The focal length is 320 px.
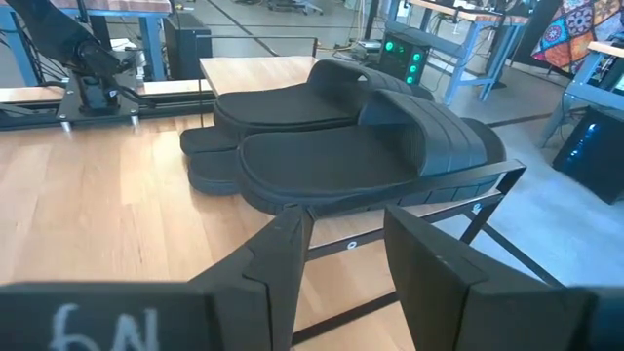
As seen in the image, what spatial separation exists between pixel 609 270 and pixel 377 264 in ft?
6.889

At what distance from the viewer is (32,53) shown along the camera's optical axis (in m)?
1.456

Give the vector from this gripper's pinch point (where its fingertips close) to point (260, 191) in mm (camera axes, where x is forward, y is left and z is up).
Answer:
(98, 43, 7)

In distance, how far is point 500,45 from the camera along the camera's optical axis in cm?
341.0

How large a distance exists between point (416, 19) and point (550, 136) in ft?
6.231

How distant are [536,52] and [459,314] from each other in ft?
20.600

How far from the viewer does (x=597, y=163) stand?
243.0 centimetres

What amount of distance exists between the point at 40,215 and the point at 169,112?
30.1cm

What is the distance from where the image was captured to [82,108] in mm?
563

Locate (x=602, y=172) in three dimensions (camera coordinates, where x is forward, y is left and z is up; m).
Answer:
(2.385, -2.226, 0.019)

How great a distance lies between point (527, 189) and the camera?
2311mm

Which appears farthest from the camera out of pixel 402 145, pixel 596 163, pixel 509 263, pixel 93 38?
pixel 596 163

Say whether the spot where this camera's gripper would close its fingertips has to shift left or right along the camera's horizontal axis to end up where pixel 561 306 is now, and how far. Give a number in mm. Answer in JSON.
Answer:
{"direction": "right", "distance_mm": 21}

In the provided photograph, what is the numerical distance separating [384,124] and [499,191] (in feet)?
0.398

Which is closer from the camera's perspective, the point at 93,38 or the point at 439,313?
the point at 439,313

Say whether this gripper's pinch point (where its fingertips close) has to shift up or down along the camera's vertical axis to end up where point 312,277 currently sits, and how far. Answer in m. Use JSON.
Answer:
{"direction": "down", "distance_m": 0.101}

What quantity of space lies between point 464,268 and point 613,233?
2756mm

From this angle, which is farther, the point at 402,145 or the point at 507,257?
the point at 507,257

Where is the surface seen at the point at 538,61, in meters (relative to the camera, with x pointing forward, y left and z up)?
(4.904, -3.584, 1.768)

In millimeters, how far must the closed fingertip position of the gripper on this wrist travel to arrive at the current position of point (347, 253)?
308

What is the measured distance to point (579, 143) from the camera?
2.606 metres

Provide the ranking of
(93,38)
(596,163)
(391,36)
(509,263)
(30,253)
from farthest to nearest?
(391,36) → (596,163) → (509,263) → (93,38) → (30,253)

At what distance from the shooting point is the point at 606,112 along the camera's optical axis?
2.457 meters

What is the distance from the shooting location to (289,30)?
4362 mm

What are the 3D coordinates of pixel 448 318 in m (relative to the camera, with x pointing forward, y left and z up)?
(0.065, -0.029, -0.030)

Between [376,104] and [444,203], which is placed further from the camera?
[376,104]

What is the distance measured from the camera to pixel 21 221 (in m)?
0.380
